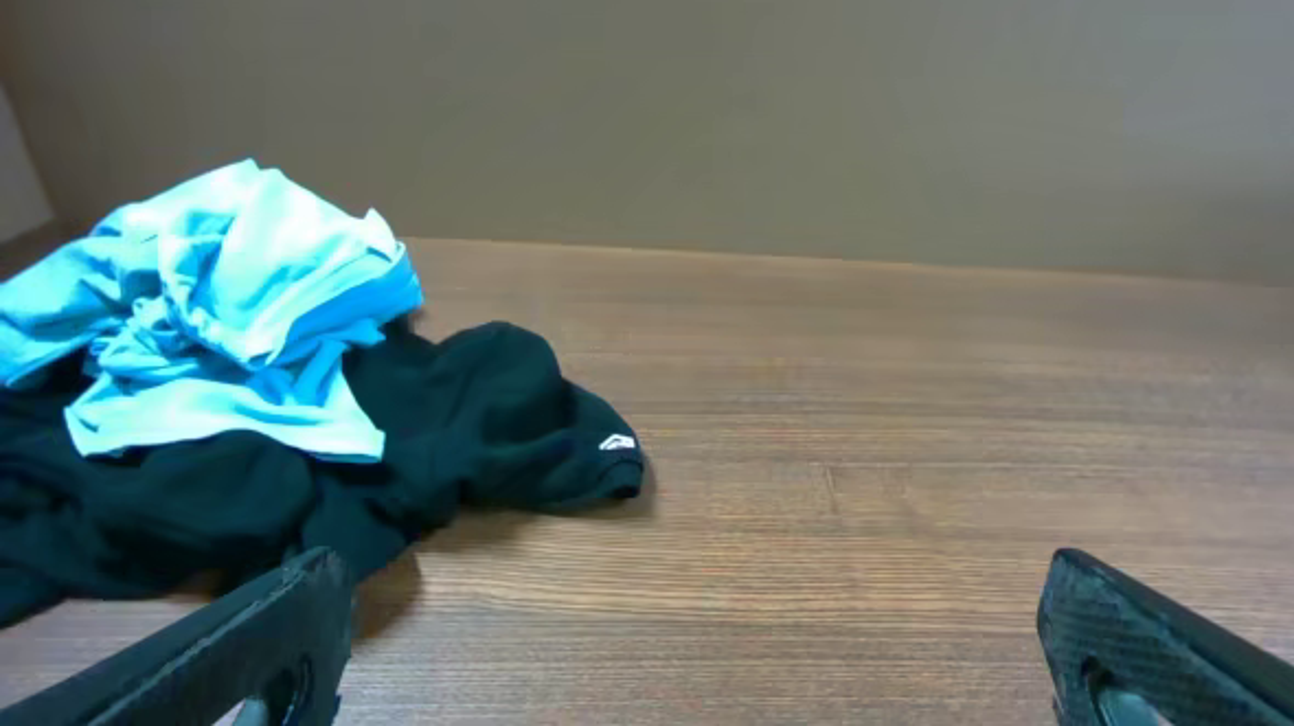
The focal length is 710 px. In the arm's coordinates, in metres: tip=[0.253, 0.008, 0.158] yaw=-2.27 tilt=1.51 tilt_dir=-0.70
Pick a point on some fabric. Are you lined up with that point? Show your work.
Fabric: at (216, 295)
Going straight down, the gripper lands: below the image
Error right in the image ≈ -0.228 m
Error up in the image ≈ 0.233 m
Image right, in the arm's axes = (cos(yaw), sin(yaw)) = (cos(-2.27), sin(-2.27)) = (-0.644, -0.765)
Image up, in the arm's axes = (-sin(yaw), cos(yaw)) = (0.765, -0.644)
Move = error right · image right + error up · image up = -0.228 · (-0.644, -0.765) + 0.233 · (0.765, -0.644) = (0.325, 0.024) m
Target = tip + move = (0.253, 0.008) + (0.325, 0.024) = (0.578, 0.032) m
Distance to move = √(0.325² + 0.024²) = 0.326 m
Lined up (within 0.02 m)? 0.326 ≥ 0.02, so no
